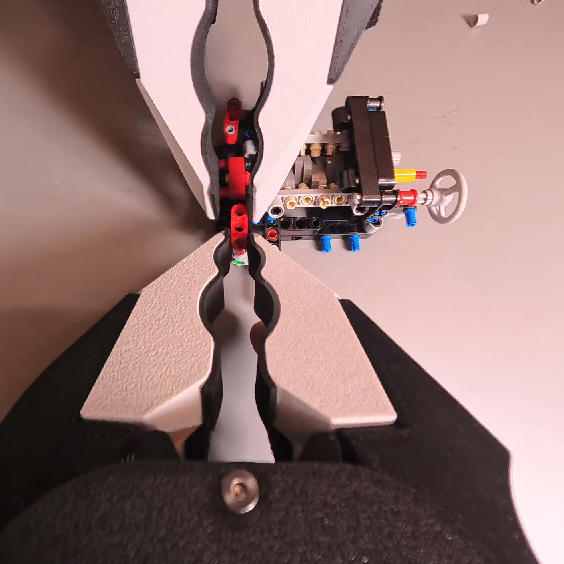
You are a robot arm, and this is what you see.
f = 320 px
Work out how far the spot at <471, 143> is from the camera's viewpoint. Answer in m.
0.216

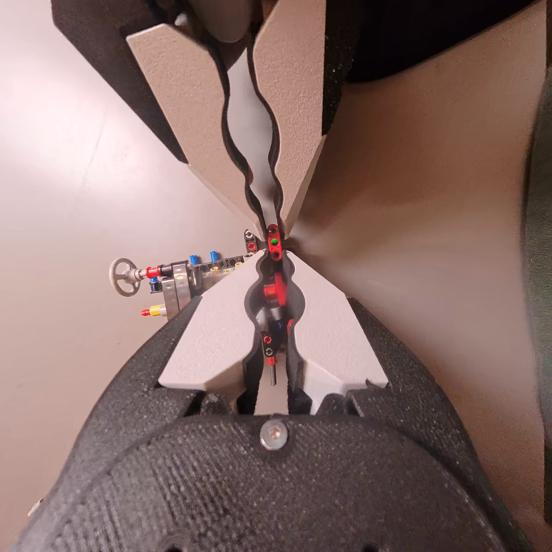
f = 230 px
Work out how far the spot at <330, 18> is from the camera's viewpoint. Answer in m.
0.074

